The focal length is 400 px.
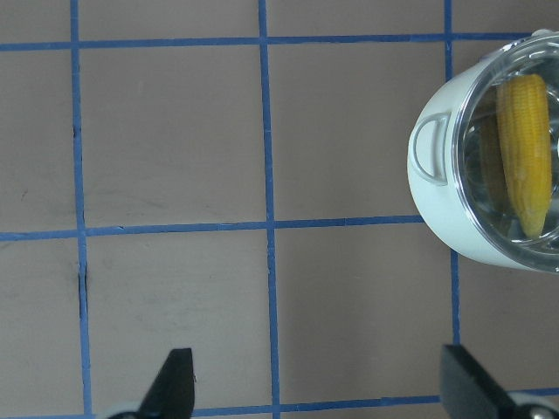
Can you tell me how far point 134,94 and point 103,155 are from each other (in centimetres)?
8.7

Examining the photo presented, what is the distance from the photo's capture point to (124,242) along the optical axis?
0.512 m

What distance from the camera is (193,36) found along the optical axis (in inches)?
20.34

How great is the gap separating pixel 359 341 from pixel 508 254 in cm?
21.4

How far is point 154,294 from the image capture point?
51.3cm

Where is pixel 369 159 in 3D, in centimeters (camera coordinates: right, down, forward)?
(11.2, -6.4, 52.4)

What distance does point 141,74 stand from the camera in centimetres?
51.4

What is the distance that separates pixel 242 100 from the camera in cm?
51.9

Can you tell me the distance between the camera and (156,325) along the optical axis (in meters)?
0.513

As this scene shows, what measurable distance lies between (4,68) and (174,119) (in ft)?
0.729

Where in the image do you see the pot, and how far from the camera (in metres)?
(437, 210), 0.443 metres

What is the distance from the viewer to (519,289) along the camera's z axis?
1.739 ft

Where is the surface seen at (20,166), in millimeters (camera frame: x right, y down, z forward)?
(-331, -54, 508)

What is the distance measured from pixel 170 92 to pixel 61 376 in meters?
0.386

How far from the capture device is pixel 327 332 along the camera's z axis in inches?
20.49
